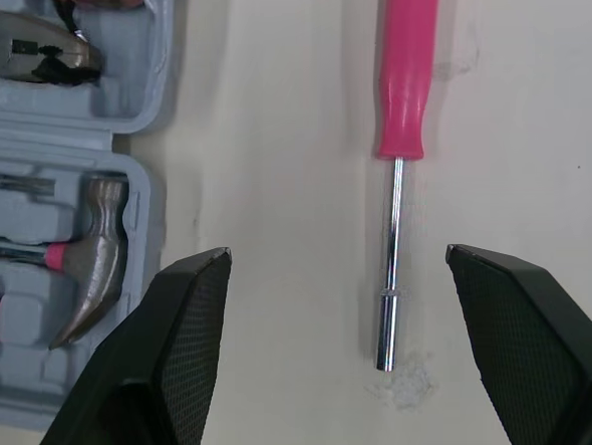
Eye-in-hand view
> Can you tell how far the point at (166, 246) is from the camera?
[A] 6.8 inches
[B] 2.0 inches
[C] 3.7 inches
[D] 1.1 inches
[A] 6.8 inches
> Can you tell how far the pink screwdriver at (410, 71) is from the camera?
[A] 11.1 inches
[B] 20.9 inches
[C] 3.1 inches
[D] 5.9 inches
[D] 5.9 inches
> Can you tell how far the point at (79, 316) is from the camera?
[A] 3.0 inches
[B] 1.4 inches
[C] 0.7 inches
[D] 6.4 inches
[D] 6.4 inches
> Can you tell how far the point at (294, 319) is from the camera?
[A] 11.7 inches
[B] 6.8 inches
[B] 6.8 inches
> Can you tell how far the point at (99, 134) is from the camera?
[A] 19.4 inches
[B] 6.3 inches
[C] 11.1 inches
[B] 6.3 inches
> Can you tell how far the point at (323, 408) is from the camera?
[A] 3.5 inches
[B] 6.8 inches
[B] 6.8 inches
